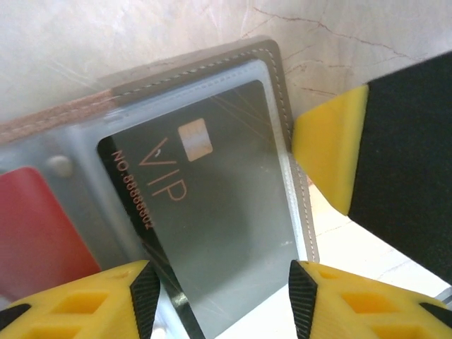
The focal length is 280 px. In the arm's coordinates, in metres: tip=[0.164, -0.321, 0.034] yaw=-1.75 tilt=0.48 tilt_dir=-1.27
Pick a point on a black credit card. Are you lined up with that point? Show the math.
Black credit card: pixel (212, 212)
Spot straight below the gripper: (216, 265)
Offset right in the picture ≈ -0.002 m
Offset up in the picture ≈ 0.020 m
Picture right, in the arm's axes = (cos(yaw), sin(yaw)) = (cos(-1.75), sin(-1.75)) = (-0.178, -0.984)
Picture up, in the arm's axes = (-sin(yaw), cos(yaw)) = (0.984, -0.178)
Move = offset right × picture right + offset up × picture up = -0.002 × (-0.178, -0.984) + 0.020 × (0.984, -0.178) = (0.020, -0.002) m
Goal = tip + move = (0.164, -0.321) + (0.020, -0.002) = (0.184, -0.323) m
Distance to move = √(0.020² + (-0.002)²) = 0.02010 m
Lined up (within 0.02 m)? 0.02010 ≥ 0.02, so no
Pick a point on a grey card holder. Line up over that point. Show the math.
Grey card holder: pixel (282, 74)
Spot straight below the gripper: (216, 265)
Offset right in the picture ≈ 0.031 m
Offset up in the picture ≈ 0.067 m
Picture right, in the arm's axes = (cos(yaw), sin(yaw)) = (cos(-1.75), sin(-1.75)) = (-0.178, -0.984)
Picture up, in the arm's axes = (-sin(yaw), cos(yaw)) = (0.984, -0.178)
Move = offset right × picture right + offset up × picture up = 0.031 × (-0.178, -0.984) + 0.067 × (0.984, -0.178) = (0.060, -0.042) m
Goal = tip + move = (0.164, -0.321) + (0.060, -0.042) = (0.224, -0.363) m
Distance to move = √(0.060² + (-0.042)²) = 0.073 m
Lined up before the move (within 0.02 m)? 0.073 ≥ 0.02, so no
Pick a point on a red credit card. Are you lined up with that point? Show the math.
Red credit card: pixel (35, 226)
Spot straight below the gripper: (216, 265)
Offset right in the picture ≈ -0.051 m
Offset up in the picture ≈ 0.025 m
Picture right, in the arm's axes = (cos(yaw), sin(yaw)) = (cos(-1.75), sin(-1.75)) = (-0.178, -0.984)
Picture up, in the arm's axes = (-sin(yaw), cos(yaw)) = (0.984, -0.178)
Move = offset right × picture right + offset up × picture up = -0.051 × (-0.178, -0.984) + 0.025 × (0.984, -0.178) = (0.034, 0.046) m
Goal = tip + move = (0.164, -0.321) + (0.034, 0.046) = (0.198, -0.275) m
Distance to move = √(0.034² + 0.046²) = 0.057 m
Lined up (within 0.02 m)? 0.057 ≥ 0.02, so no
